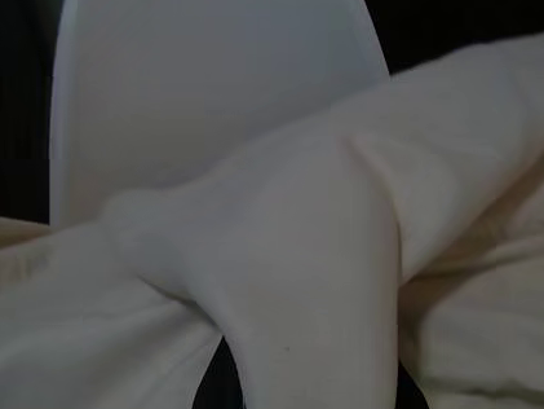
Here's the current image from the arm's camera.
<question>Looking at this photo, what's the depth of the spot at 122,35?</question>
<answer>Around 493 mm.</answer>
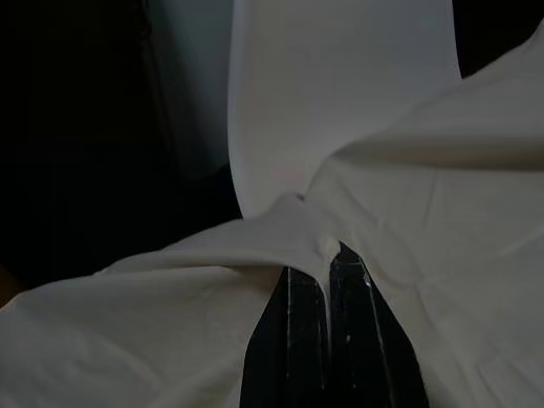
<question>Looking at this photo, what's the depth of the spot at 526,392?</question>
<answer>Around 91 mm.</answer>
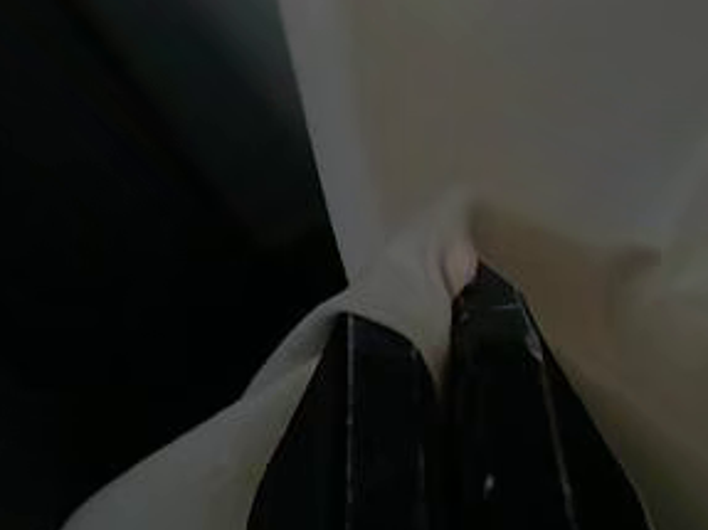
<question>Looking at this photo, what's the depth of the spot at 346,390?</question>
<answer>Around 82 mm.</answer>
